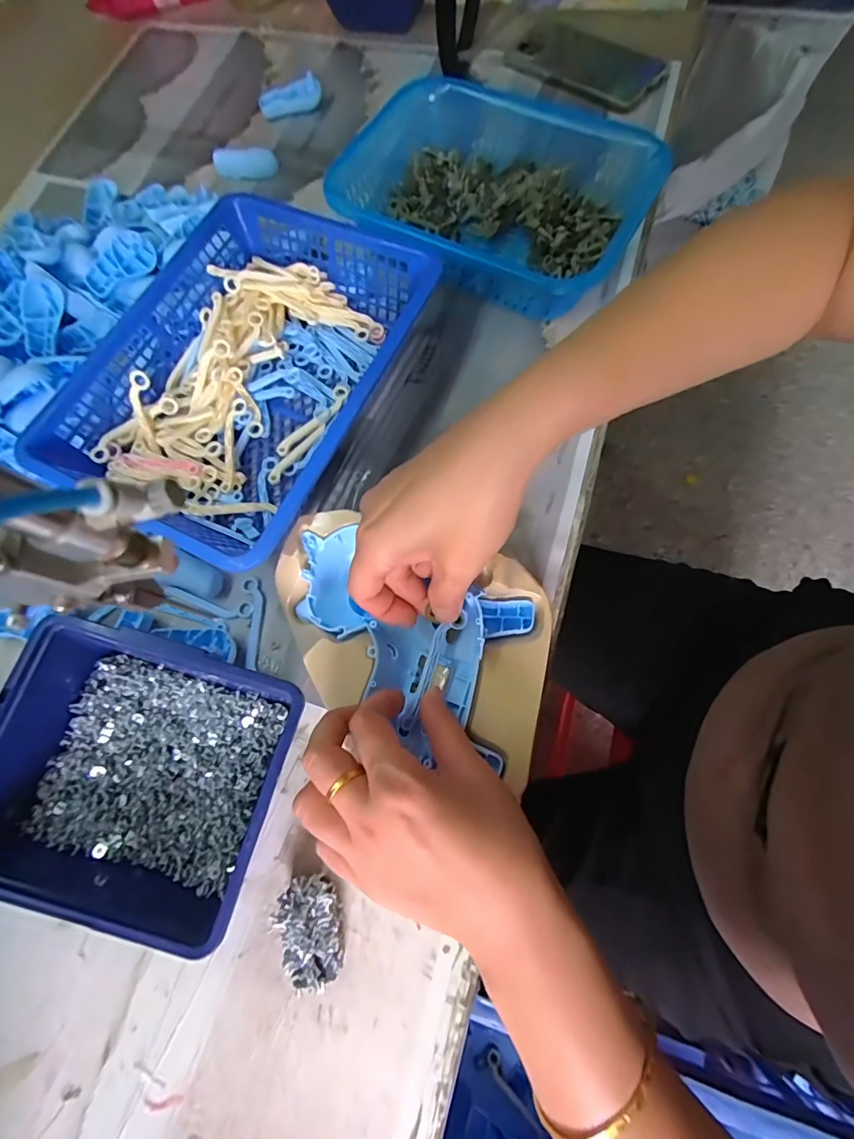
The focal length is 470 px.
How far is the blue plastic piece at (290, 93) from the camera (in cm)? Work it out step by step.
Edges: (261, 114), (321, 86)
Physical span ≈ 7.2 cm
Apparent span = √((321 - 261)² + (114 - 86)²) = 66 px
Depth = focal length · physical span / apparent span = 470 · 7.2 / 66 = 51.3 cm
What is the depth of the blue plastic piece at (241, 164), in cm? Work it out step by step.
Edges: (213, 164), (278, 164)
Physical span ≈ 6.9 cm
Apparent span = 278 - 213 = 65 px
Depth = focal length · physical span / apparent span = 470 · 6.9 / 65 = 49.9 cm
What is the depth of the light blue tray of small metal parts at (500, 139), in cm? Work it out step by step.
Edges: (368, 121), (621, 257)
Physical span ≈ 25.8 cm
Apparent span = √((621 - 368)² + (257 - 121)²) = 287 px
Depth = focal length · physical span / apparent span = 470 · 25.8 / 287 = 42.3 cm
